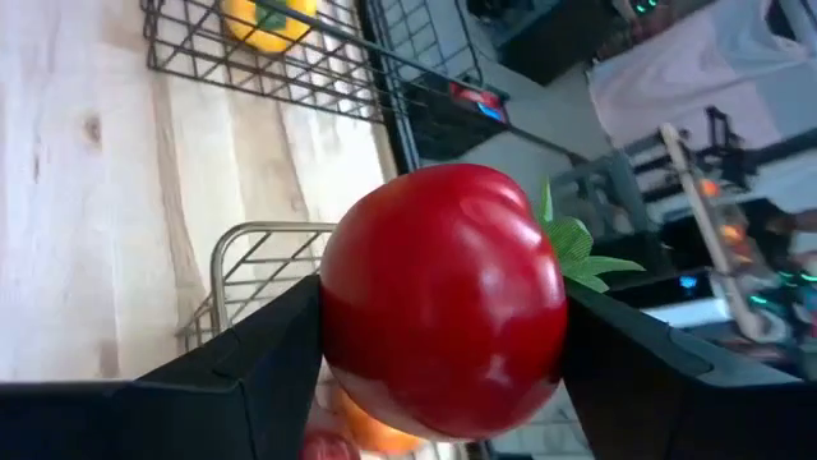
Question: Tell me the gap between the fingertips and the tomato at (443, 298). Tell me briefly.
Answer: The gap is 3.1 centimeters.

